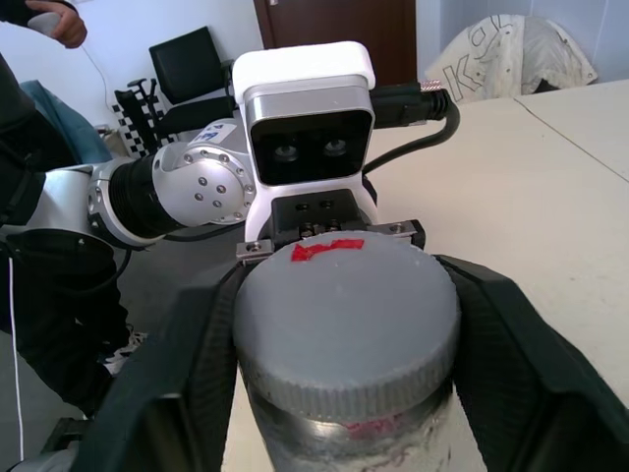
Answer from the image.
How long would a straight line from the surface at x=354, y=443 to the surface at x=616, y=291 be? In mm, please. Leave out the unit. 293
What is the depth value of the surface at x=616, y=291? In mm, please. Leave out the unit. 274
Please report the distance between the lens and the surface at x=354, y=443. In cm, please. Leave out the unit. 7.2
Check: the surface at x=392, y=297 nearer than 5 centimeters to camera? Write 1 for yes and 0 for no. 0
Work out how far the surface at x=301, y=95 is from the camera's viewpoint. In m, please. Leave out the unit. 0.122
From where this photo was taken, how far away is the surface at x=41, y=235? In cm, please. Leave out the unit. 24.9
